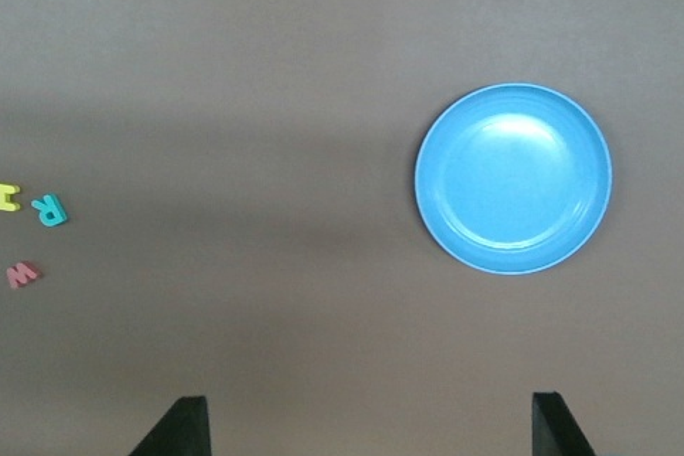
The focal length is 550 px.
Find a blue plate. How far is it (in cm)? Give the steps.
Pixel: (513, 172)
Endpoints: (415, 179), (611, 179)
Span in pixels = 611 - 415 = 196 px
True span ≈ 19.5 cm
Distance from the camera = focal length * true span / span in pixels = 550 * 19.5 / 196 = 54.7 cm
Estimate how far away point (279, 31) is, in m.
0.558
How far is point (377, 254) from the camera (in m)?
0.600
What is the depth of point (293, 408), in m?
0.648
